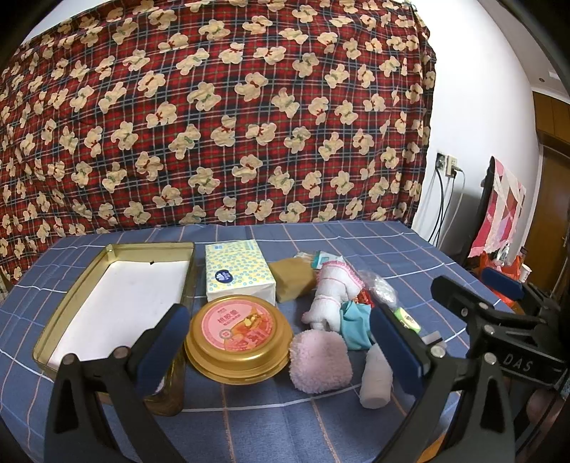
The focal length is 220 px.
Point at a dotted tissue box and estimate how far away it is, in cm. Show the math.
Pixel: (236, 266)
Endpoints: (205, 273), (270, 272)
Size in the image = √((270 − 205)² + (273 − 272)²) = 65 px
Physical size ≈ 9.0 cm
Distance = focal length × physical size ÷ size in the image = 220 × 9.0 ÷ 65 = 30.5 cm
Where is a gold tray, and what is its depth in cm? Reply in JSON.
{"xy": [167, 401], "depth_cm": 13.4}
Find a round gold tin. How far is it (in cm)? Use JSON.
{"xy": [238, 338], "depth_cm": 19.4}
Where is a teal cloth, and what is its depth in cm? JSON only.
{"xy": [355, 315], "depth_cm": 25.6}
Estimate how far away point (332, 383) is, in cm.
18.0
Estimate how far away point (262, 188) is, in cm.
55.1
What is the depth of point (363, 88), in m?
0.479
